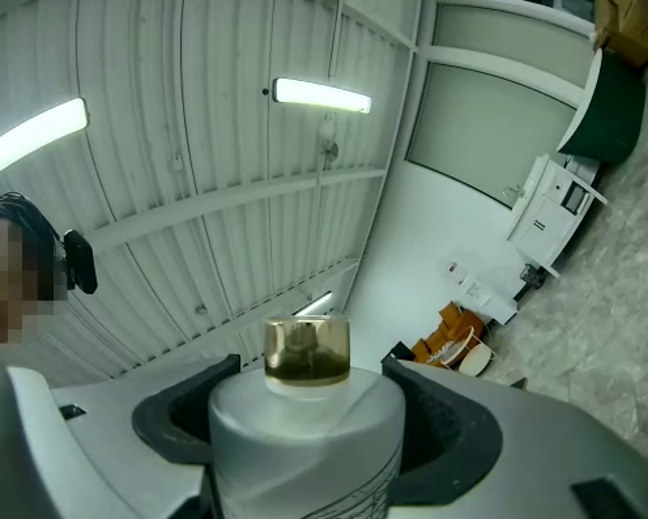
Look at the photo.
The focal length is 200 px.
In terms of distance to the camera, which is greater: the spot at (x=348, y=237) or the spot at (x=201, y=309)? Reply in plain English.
Comparing the spot at (x=348, y=237) with the spot at (x=201, y=309), the object at greater depth is the spot at (x=348, y=237).
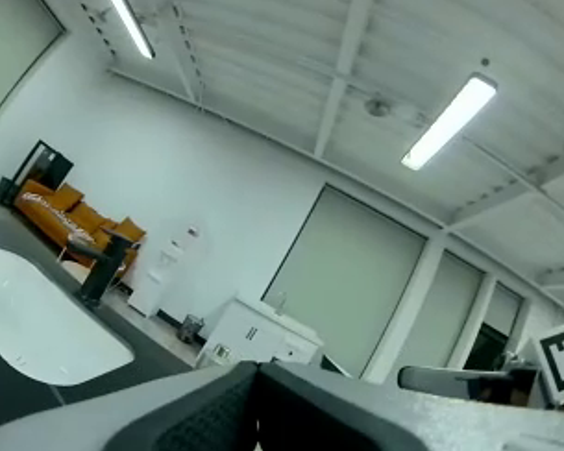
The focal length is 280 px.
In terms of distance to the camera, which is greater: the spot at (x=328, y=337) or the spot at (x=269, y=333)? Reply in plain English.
Comparing the spot at (x=328, y=337) with the spot at (x=269, y=333), the object at greater depth is the spot at (x=328, y=337).
